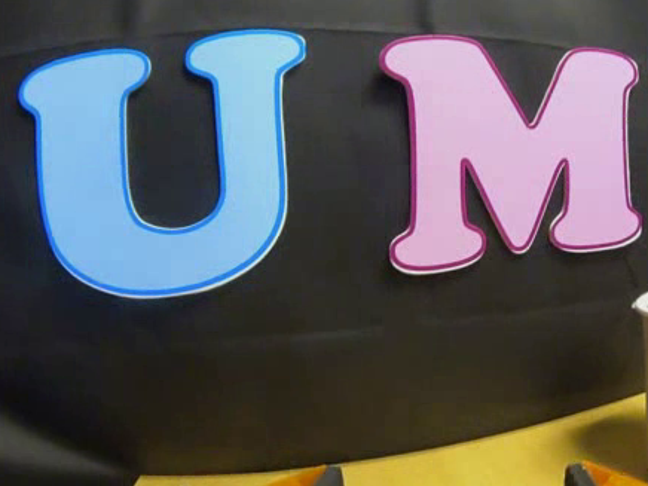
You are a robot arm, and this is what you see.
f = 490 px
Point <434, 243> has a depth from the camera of 480 millimetres.
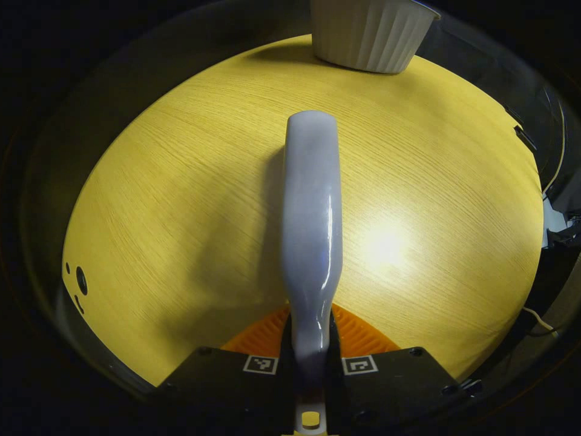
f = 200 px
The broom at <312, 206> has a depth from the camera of 97 millimetres.
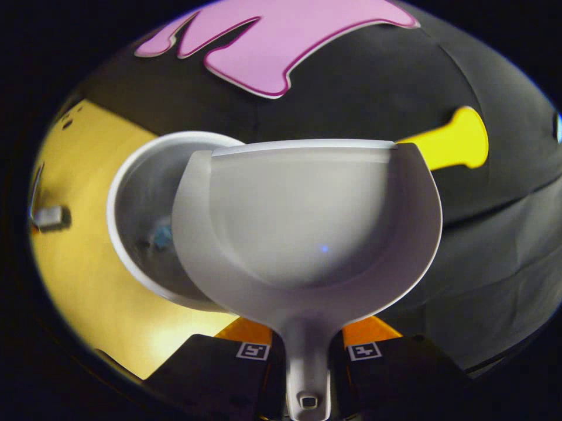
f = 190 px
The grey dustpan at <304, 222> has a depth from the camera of 145 millimetres.
